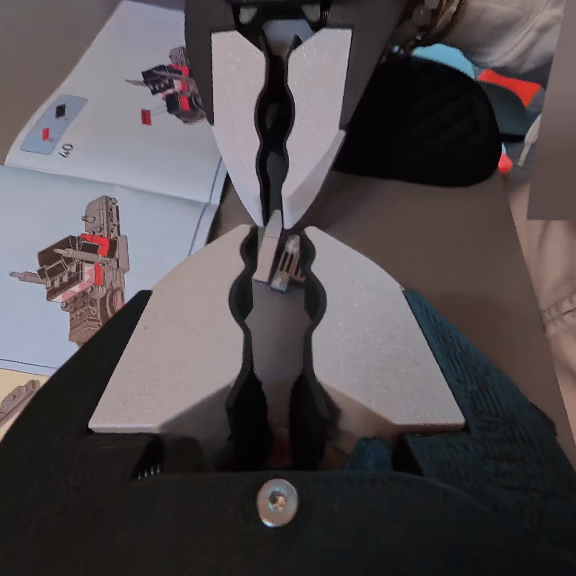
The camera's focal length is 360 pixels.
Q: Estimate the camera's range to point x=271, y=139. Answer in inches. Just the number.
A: 9
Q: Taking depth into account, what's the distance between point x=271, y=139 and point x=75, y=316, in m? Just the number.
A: 0.16
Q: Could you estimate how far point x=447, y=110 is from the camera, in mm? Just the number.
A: 250
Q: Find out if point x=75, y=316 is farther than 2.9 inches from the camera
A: yes
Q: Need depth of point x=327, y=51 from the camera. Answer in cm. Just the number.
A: 15
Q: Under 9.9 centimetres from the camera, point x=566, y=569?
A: yes
